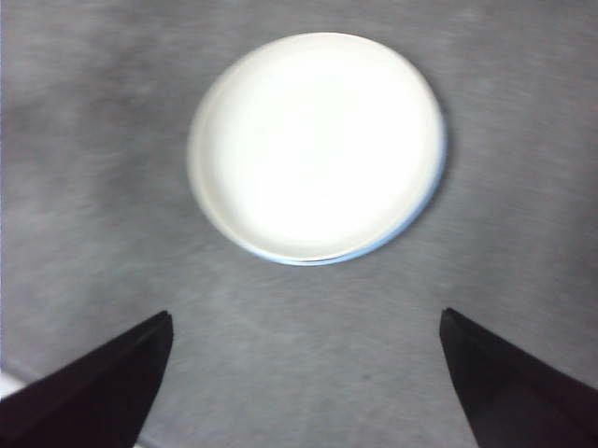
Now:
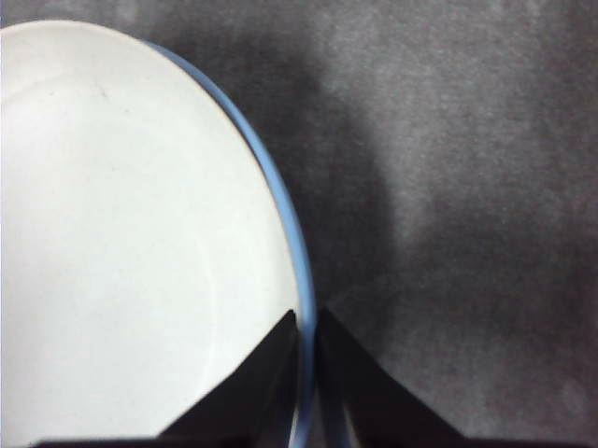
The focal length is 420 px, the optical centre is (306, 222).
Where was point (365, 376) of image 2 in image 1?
on the gripper
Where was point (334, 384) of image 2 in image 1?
on the gripper
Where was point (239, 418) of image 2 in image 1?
on the gripper
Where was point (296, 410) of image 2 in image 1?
on the gripper
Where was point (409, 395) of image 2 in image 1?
on the gripper
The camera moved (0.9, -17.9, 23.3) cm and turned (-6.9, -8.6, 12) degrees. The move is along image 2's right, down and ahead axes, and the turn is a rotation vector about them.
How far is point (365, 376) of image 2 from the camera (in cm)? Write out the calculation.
Same point in image 1: it moves with the camera, so can't triangulate
Depth ≈ 8.4 cm
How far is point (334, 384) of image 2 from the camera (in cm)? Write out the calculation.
Same point in image 1: it moves with the camera, so can't triangulate
Depth ≈ 8.8 cm
